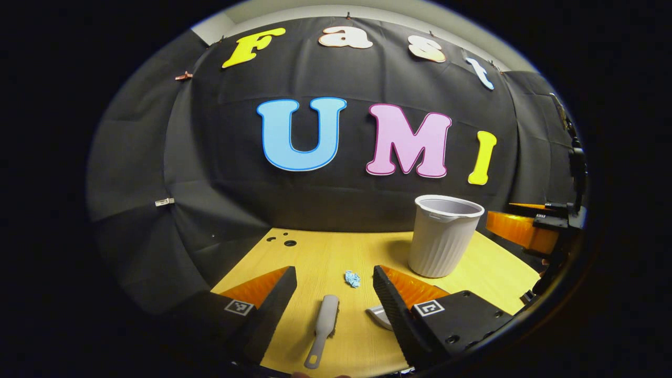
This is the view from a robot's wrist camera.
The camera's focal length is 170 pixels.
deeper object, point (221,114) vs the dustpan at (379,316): Point (221,114)
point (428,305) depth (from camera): 6.1 centimetres
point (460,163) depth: 58.3 centimetres
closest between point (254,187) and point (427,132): Point (427,132)
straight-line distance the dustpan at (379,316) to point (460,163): 72.1 centimetres
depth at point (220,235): 61.1 centimetres
